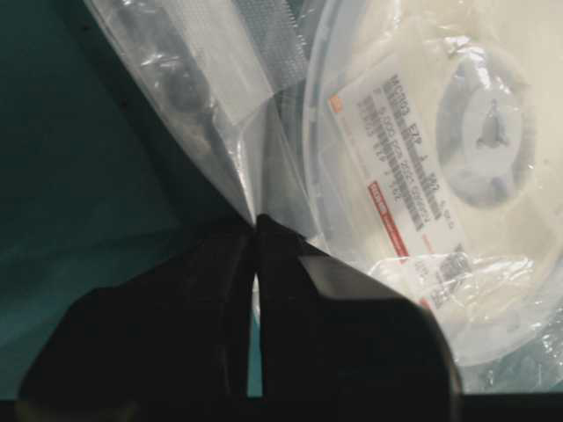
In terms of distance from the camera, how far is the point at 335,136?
17.0 cm

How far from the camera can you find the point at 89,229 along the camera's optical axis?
125 millimetres

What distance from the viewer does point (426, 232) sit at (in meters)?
0.19

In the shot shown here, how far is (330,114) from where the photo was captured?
0.17 meters

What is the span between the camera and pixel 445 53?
0.593 feet

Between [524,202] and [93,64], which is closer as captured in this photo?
[93,64]

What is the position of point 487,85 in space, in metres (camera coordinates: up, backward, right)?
(0.041, -0.188, 0.073)

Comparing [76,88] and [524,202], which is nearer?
[76,88]

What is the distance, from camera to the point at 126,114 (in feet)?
0.48

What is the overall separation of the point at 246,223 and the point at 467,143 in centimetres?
8.3

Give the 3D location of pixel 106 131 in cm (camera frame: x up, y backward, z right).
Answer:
(1.7, -12.3, -3.6)

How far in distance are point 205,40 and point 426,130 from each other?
77mm

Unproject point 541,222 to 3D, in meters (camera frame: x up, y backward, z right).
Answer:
(-0.006, -0.209, 0.101)

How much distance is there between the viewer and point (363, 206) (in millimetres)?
177

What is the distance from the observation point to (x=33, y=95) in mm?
114

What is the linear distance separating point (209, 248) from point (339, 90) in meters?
0.08

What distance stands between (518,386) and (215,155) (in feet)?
0.51

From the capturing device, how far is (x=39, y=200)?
118 mm

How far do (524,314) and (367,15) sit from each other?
126 mm

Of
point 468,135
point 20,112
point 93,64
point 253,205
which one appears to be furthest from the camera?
point 468,135

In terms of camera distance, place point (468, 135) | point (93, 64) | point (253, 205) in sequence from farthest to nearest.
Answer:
point (468, 135), point (253, 205), point (93, 64)

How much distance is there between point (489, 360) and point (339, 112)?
0.355 ft
